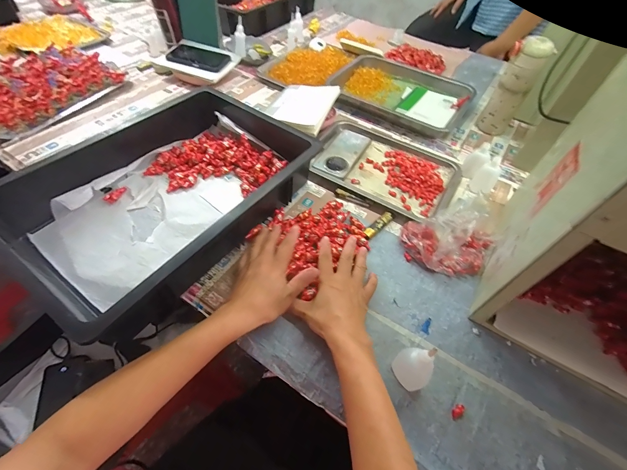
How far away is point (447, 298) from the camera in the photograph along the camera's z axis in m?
0.462

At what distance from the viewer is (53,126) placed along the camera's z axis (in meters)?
0.661

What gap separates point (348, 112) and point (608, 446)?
76.0 centimetres

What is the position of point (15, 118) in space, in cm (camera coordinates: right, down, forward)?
(-64.5, -25.3, 64.1)

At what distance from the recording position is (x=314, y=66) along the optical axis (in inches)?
32.49

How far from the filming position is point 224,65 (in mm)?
778

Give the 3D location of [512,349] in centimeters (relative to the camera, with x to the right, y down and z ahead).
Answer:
(28.2, 16.2, 42.0)

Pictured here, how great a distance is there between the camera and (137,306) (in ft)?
1.109

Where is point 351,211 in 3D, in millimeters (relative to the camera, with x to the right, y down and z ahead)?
(73, -46, 566)

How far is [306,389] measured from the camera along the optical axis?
0.376m

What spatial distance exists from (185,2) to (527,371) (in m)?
1.093

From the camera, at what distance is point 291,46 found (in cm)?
93.6

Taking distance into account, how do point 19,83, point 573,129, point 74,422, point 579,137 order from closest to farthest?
point 74,422 → point 579,137 → point 573,129 → point 19,83

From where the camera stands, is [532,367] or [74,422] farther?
[532,367]

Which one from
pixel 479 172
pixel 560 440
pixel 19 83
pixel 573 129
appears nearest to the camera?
pixel 560 440

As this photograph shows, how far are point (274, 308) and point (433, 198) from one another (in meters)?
0.389

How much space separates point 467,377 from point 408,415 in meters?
0.098

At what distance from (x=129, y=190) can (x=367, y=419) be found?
0.535 m

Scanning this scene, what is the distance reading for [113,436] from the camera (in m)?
0.301

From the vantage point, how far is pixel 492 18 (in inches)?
40.99

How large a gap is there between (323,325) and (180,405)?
867 millimetres

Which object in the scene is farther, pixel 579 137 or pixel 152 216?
pixel 152 216

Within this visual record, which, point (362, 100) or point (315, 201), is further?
point (362, 100)
